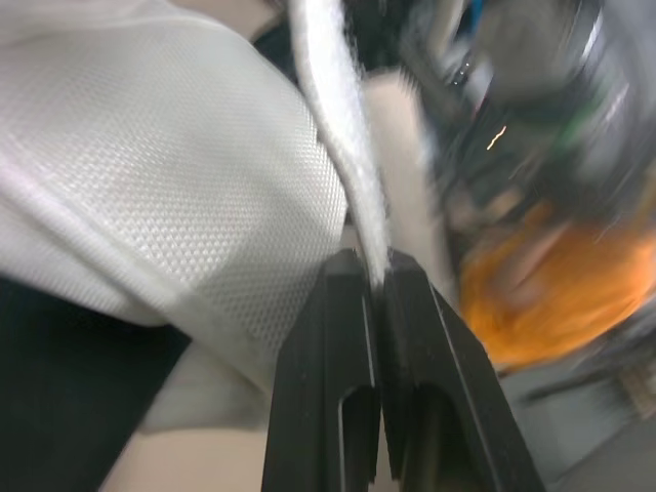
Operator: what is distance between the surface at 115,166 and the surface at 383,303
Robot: about 5.8 cm
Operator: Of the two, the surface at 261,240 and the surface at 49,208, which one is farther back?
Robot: the surface at 261,240
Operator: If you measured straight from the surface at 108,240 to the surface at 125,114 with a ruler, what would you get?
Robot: about 3.3 cm
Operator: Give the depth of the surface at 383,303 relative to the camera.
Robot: about 7.2 cm
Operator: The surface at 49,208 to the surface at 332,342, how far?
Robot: about 5.3 cm
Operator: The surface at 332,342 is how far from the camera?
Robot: about 6.3 cm
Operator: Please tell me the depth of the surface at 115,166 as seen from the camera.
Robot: about 7.8 cm
